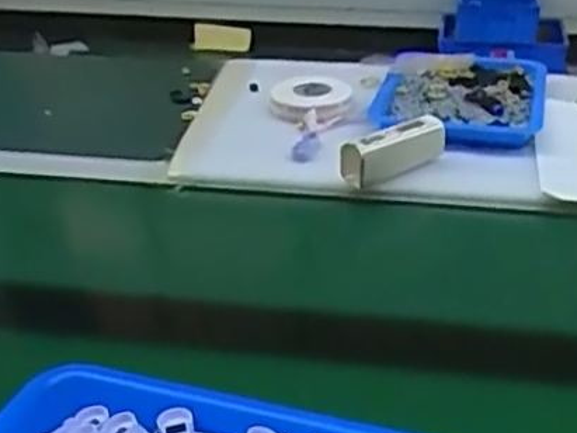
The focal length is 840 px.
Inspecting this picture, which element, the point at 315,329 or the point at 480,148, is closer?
the point at 315,329

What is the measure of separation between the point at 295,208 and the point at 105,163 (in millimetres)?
206

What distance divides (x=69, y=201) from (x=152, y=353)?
1.069 feet

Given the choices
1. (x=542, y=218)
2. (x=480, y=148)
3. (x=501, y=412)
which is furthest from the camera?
(x=480, y=148)

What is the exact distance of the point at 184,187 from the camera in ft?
2.659

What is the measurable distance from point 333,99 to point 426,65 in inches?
4.95

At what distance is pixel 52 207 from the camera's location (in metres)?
0.901

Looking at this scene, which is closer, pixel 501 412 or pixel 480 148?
pixel 501 412

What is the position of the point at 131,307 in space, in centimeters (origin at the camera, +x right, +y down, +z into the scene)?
(-12.0, 7.0, 64.9)

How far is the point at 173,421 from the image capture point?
0.478 m

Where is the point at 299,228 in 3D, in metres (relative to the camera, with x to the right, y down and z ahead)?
(0.011, 0.012, 0.813)

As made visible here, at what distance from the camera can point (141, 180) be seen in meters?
0.849

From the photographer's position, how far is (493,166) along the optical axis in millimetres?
795

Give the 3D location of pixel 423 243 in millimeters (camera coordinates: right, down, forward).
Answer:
(126, 25, 777)

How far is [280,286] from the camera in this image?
34.53 inches

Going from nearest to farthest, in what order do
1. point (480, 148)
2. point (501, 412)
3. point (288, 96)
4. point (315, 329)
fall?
point (501, 412)
point (315, 329)
point (480, 148)
point (288, 96)

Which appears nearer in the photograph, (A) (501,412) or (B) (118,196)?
(A) (501,412)

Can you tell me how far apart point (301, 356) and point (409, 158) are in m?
0.261

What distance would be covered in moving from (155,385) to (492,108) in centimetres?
50.5

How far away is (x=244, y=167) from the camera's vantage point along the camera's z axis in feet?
3.143

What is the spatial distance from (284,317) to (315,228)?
198 mm

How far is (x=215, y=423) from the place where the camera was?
18.86 inches

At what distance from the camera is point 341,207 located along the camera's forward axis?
786 millimetres
